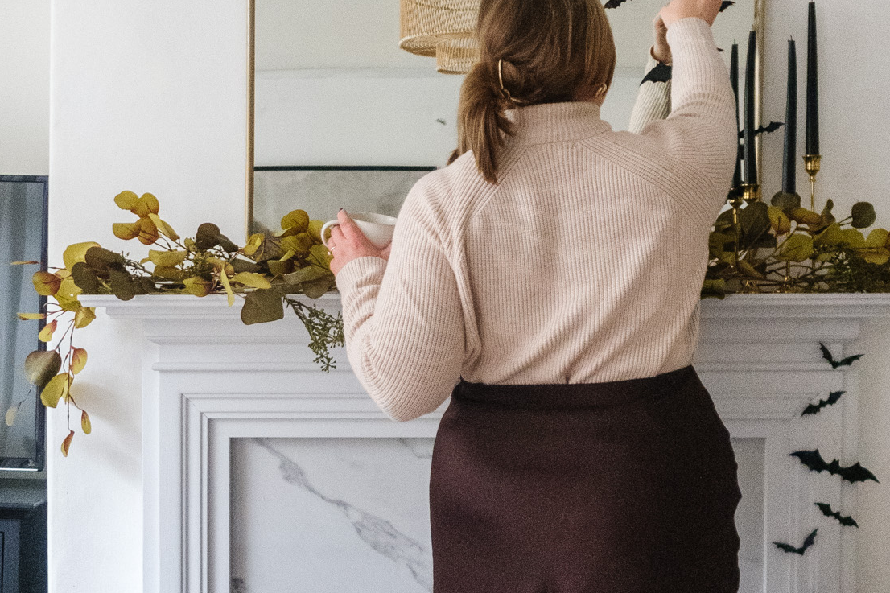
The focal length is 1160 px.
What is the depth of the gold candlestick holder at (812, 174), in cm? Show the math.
Edges: (812, 154), (812, 210)
Actual span: about 9.7 cm
Span in pixels = 210 - 154 = 56 px
Distance from the camera = focal length * actual span / span in pixels = 1160 * 9.7 / 56 = 200.9 cm
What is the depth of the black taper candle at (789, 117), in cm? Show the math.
Edges: (791, 40), (789, 193)
Actual span: about 27.1 cm
Span in pixels = sqrt((791 - 789)^2 + (193 - 40)^2) = 153 px
Distance from the camera = focal length * actual span / span in pixels = 1160 * 27.1 / 153 = 205.5 cm
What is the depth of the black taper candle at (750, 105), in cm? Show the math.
Edges: (751, 31), (751, 201)
Actual span: about 30.2 cm
Span in pixels = 201 - 31 = 170 px
Distance from the camera = focal length * actual span / span in pixels = 1160 * 30.2 / 170 = 206.1 cm
